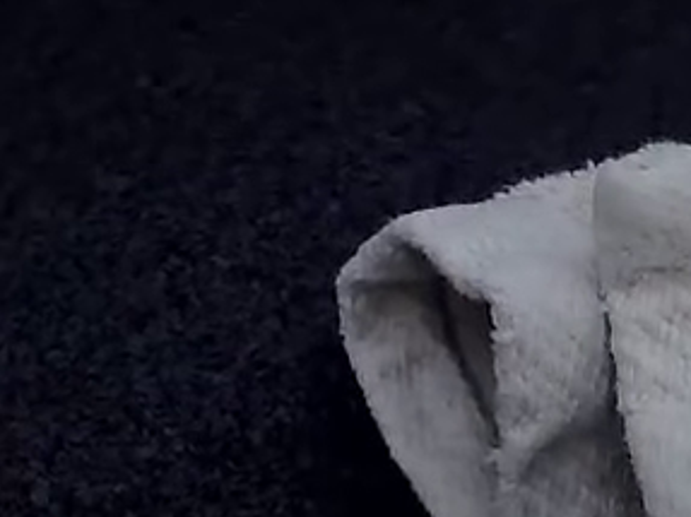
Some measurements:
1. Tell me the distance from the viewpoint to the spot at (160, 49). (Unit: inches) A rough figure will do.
8 inches
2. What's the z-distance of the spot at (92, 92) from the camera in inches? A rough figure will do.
7 inches
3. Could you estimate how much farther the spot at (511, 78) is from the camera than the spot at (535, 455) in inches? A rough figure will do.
3 inches
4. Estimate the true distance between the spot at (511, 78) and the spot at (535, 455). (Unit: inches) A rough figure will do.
3 inches
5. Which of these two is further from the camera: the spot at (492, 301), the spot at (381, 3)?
the spot at (381, 3)
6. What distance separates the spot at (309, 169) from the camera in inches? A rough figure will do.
7 inches
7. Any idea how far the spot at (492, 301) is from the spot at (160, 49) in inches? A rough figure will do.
3 inches
